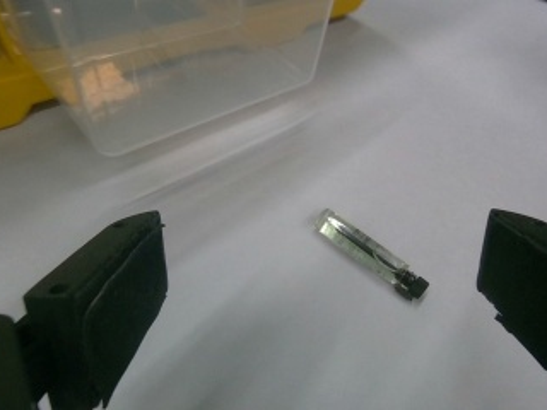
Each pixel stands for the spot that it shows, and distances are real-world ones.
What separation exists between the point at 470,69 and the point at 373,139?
13.8 centimetres

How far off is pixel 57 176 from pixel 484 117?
0.823 feet

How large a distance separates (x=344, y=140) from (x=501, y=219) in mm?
128

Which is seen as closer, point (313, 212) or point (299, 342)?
point (299, 342)

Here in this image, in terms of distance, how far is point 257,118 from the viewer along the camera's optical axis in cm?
20.7

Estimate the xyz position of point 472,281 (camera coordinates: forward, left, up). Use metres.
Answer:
(0.156, -0.086, -0.033)

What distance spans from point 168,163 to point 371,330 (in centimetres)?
11.6

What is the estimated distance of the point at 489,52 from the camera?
0.304 meters

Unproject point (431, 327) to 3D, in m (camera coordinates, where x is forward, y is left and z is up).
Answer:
(0.140, -0.061, -0.047)

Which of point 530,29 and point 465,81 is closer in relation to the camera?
point 465,81

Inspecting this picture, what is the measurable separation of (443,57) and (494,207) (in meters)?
0.157

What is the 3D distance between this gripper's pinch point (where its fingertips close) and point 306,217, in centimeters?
5.4

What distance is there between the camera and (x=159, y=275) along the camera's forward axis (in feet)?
0.288

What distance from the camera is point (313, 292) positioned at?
0.471 ft

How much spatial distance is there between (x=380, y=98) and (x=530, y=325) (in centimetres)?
18.8

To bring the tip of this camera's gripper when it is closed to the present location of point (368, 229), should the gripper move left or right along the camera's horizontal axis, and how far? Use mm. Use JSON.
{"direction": "right", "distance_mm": 30}

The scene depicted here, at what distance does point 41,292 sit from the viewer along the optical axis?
2.35 inches

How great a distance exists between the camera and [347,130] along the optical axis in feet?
0.693

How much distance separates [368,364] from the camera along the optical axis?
129 millimetres

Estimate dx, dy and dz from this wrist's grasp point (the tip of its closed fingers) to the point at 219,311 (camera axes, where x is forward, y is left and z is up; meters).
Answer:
(0.021, 0.033, -0.031)

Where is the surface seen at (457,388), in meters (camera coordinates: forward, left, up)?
(0.127, -0.064, -0.064)

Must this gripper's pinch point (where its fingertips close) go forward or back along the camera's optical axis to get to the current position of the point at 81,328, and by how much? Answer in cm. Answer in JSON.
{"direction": "back", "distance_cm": 5.4}

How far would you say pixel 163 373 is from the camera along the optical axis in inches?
4.68

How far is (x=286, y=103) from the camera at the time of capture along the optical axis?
0.721 feet

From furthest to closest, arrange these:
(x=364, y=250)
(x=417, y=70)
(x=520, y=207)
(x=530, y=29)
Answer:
(x=530, y=29) → (x=417, y=70) → (x=520, y=207) → (x=364, y=250)

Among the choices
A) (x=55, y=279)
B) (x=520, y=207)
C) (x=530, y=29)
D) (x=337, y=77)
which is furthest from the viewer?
(x=530, y=29)

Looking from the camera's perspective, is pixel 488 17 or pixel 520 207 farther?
pixel 488 17
